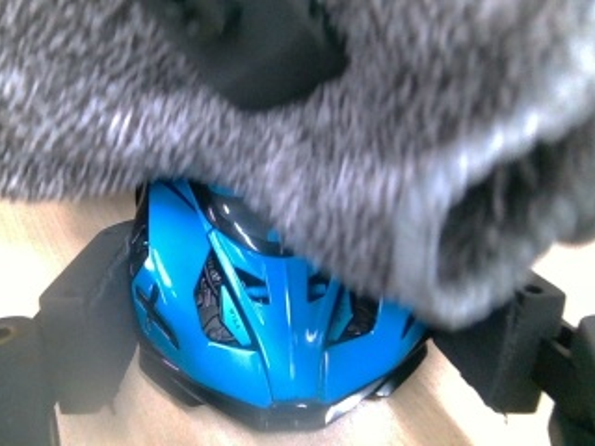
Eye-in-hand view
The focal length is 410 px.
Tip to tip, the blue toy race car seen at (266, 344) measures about 2.0 in.
